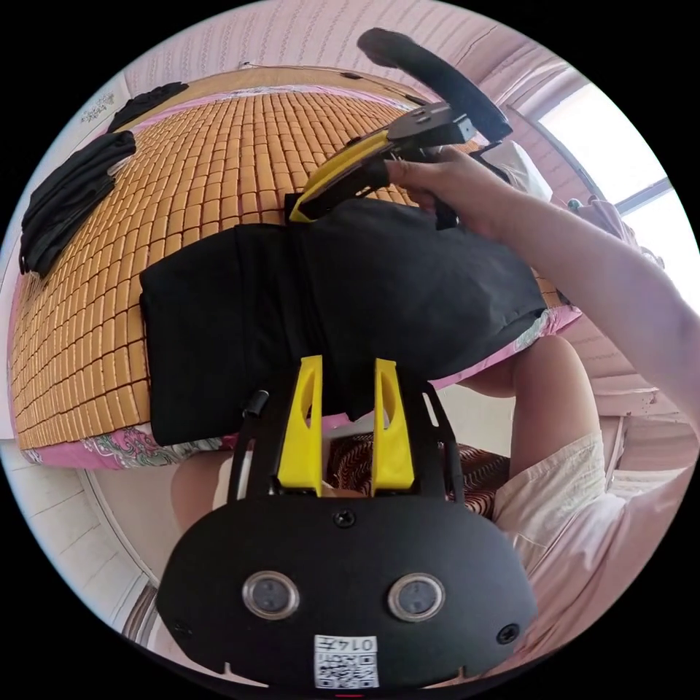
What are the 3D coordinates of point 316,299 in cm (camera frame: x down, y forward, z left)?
(-5.3, 18.2, 3.2)

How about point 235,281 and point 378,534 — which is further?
point 235,281

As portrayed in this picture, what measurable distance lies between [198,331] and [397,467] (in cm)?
18.2

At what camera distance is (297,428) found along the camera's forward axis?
77 millimetres

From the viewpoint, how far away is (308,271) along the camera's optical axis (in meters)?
0.184

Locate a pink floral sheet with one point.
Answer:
(117, 446)

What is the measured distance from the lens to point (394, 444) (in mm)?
72

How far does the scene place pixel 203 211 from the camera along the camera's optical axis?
0.173 metres

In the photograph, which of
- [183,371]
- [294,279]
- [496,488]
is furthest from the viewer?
[496,488]

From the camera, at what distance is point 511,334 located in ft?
0.888

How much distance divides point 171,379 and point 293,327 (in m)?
0.121

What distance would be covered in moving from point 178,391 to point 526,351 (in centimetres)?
59.1

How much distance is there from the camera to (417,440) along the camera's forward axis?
0.074 m

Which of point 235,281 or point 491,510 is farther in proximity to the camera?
point 491,510

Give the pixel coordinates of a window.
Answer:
[627, 171]

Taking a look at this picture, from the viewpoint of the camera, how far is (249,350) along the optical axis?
16.3cm

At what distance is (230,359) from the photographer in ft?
0.511

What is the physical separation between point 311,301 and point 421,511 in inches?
6.96

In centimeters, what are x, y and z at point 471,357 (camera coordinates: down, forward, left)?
(0.1, 24.6, -15.9)
